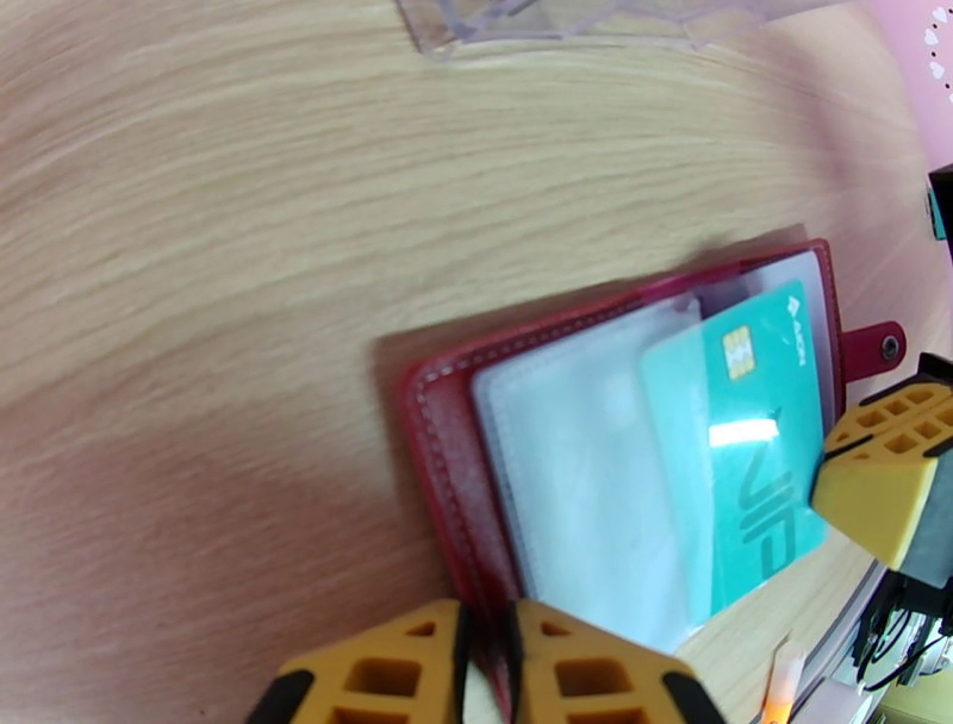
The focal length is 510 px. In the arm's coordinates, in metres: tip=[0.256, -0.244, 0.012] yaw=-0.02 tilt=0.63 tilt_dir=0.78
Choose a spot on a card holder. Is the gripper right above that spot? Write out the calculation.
Card holder: at (435, 459)
Where the gripper would land: (492, 617)
Offset right in the picture ≈ -0.011 m
Offset up in the picture ≈ 0.034 m
Picture right, in the arm's axes = (cos(yaw), sin(yaw)) = (cos(-0.02), sin(-0.02)) = (1.000, -0.020)
Picture up, in the arm's axes = (-sin(yaw), cos(yaw)) = (0.020, 1.000)
Move = offset right × picture right + offset up × picture up = -0.011 × (1.000, -0.020) + 0.034 × (0.020, 1.000) = (-0.010, 0.034) m
Goal = tip + move = (0.256, -0.244) + (-0.010, 0.034) = (0.246, -0.210) m
Distance to move = √((-0.010)² + 0.034²) = 0.035 m
Lined up (within 0.02 m)? 0.035 ≥ 0.02, so no
